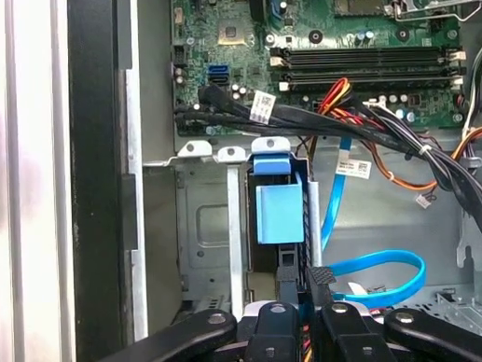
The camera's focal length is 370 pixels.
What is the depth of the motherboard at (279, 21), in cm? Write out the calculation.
Physical size ~ 24.2 cm
Endpoints: (172, 21), (457, 21)
Size in the image = 457 - 172 = 285 px
Depth = focal length * physical size / size in the image = 370 * 24.2 / 285 = 31.4 cm
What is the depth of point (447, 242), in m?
0.329
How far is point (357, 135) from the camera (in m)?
0.253
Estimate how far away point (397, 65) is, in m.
0.308
